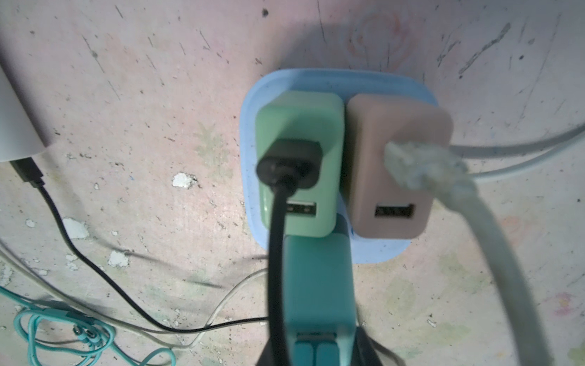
Pixel (182, 89) is how far from the green adapter @ (300, 129)?
Answer:
~10.1 centimeters.
What's the distance to the green adapter @ (300, 129) from the camera position?
Answer:
~7.5 centimeters.
In terms of distance from the camera, does pixel (92, 173) exceed pixel (199, 93)? (Y/N)
Answer:
Y.
What's the 3D distance pixel (92, 173) to pixel (199, 93)?
Answer:
~9.5 centimeters.
If you stretched a string from pixel (66, 59) straight to pixel (31, 282), how long would it be?
Answer:
~18.5 centimeters.
Which is closest to the camera between pixel (119, 80) and pixel (31, 282)?
Answer:
Pixel (119, 80).
